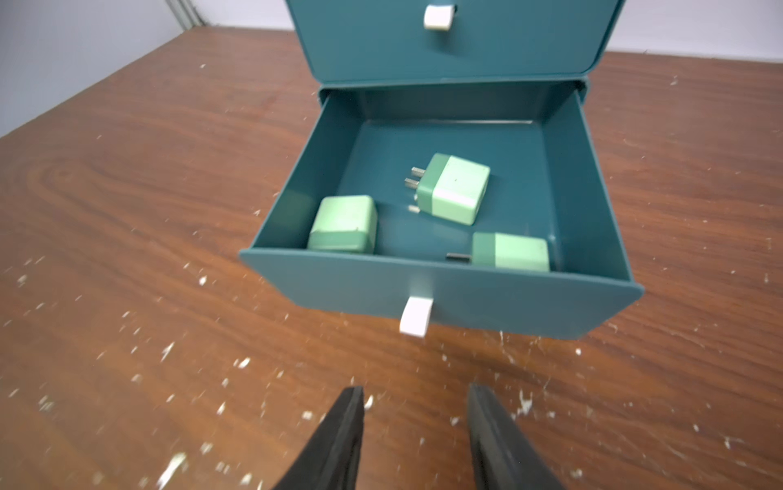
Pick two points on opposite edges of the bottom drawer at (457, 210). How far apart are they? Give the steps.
True span ≈ 19.0 cm
Edge pixels: (269, 213), (611, 209)
Apparent span = √((611 - 269)² + (213 - 209)²) = 342 px
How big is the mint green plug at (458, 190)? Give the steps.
True span ≈ 4.7 cm
Edge pixels: (421, 178), (482, 198)
Apparent span = √((482 - 421)² + (198 - 178)²) = 64 px
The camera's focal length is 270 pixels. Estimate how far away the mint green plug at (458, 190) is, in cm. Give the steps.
Distance from the camera = focal length × true span / apparent span = 270 × 4.7 / 64 = 19.8 cm
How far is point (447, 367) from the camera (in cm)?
16.5
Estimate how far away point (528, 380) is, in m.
0.16
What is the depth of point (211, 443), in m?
0.16
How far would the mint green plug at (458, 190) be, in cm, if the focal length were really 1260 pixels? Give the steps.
Distance from the camera = focal length × true span / apparent span = 1260 × 4.7 / 64 = 92.5 cm
